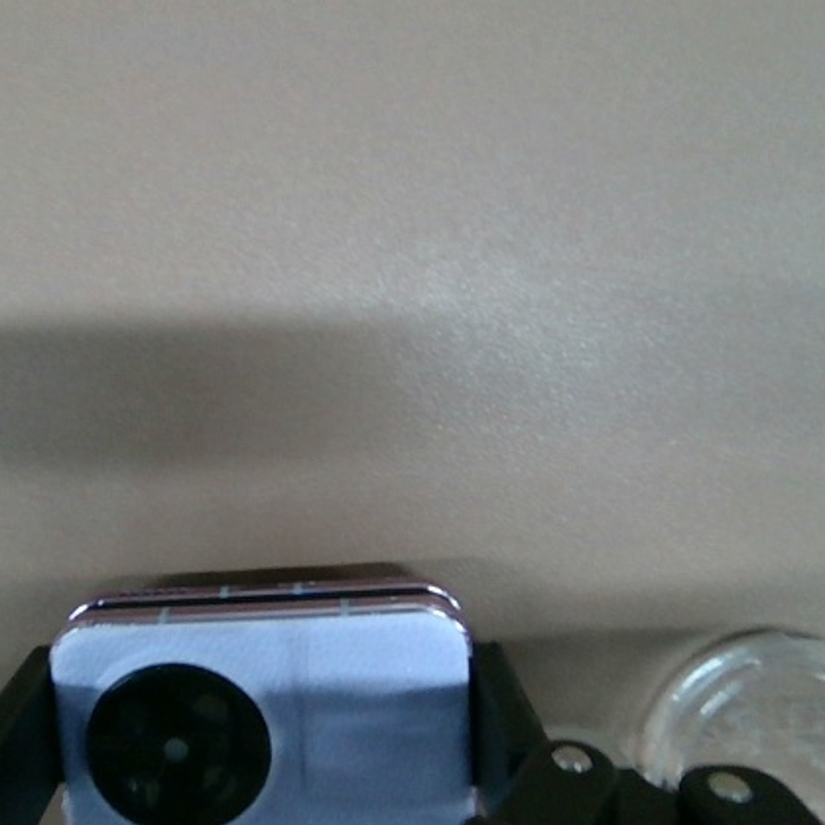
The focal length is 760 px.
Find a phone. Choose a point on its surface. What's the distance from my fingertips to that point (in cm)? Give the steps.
Where the fingertips would meet: at (269, 666), depth ≈ 16.4 cm
Phone: at (243, 719), depth ≈ 13.0 cm
Forward = object depth - fingertip depth = 13.0 - 16.4 = -3.4 cm
Right of the fingertips ≈ -0.2 cm
Down from the fingertips ≈ -0.3 cm
Total distance = √(forward² + right² + down²) = √((-3.4)² + (-0.2)² + (-0.3)²) = 3.4 cm
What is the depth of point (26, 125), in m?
0.145
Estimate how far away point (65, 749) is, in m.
0.132
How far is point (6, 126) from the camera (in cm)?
14.5
